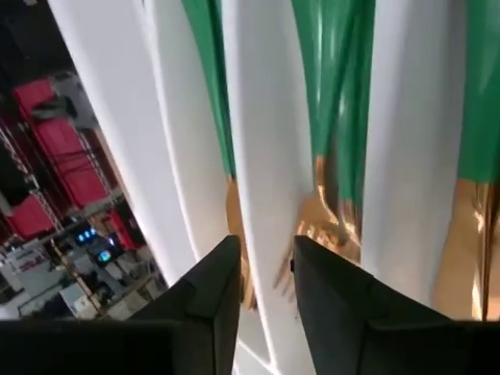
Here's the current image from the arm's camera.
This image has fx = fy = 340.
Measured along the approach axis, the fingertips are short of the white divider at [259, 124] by 0.05 meters.
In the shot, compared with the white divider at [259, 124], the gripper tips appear lower.
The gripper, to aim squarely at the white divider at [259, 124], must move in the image up.
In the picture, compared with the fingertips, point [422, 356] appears lower.
